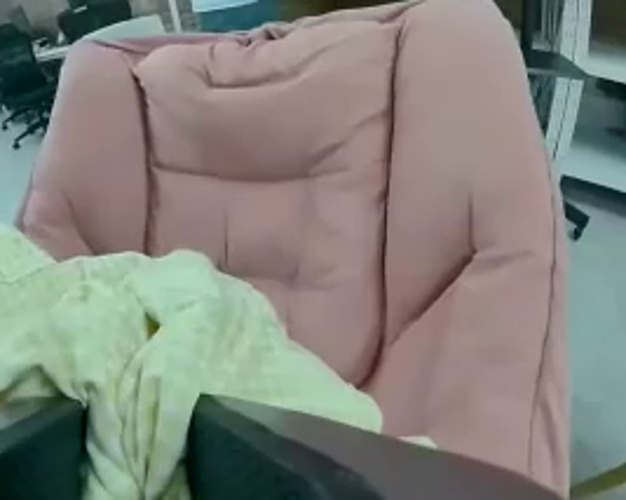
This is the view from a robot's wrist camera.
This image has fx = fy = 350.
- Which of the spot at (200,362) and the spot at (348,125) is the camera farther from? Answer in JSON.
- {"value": "spot at (348,125)"}
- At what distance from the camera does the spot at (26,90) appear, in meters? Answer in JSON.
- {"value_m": 2.310}
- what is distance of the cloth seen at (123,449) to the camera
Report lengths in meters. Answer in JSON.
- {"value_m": 0.091}
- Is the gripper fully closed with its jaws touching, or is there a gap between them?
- There is a gap between the jaws, with fabric bunched in it.
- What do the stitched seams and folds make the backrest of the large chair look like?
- They give it a padded, tufted look with soft creases.
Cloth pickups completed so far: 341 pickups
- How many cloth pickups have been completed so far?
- 341 pickups
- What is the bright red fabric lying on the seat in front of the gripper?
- It's a cloth, but pale yellow-green, not red.
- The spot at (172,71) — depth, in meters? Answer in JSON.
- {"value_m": 0.438}
